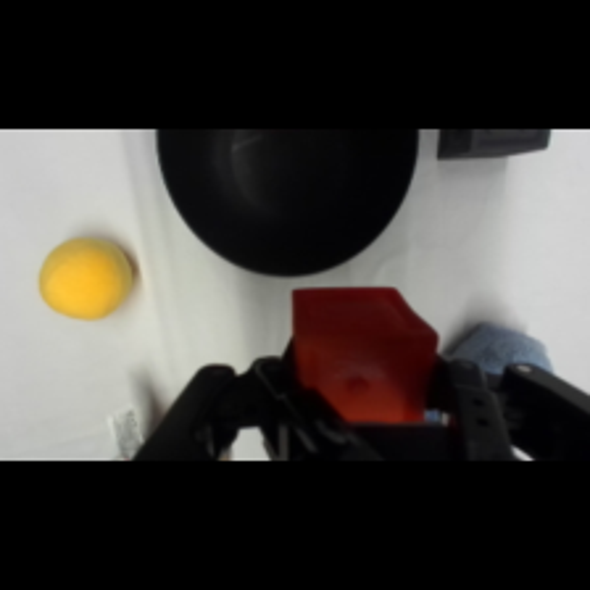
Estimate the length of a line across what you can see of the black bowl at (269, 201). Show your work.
True size: about 16.3 cm
Opposite edges: (175, 202), (401, 202)
Size in the image = 401 - 175 = 226 px
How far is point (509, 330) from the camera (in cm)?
29.9
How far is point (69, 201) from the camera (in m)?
0.285
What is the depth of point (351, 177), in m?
0.276
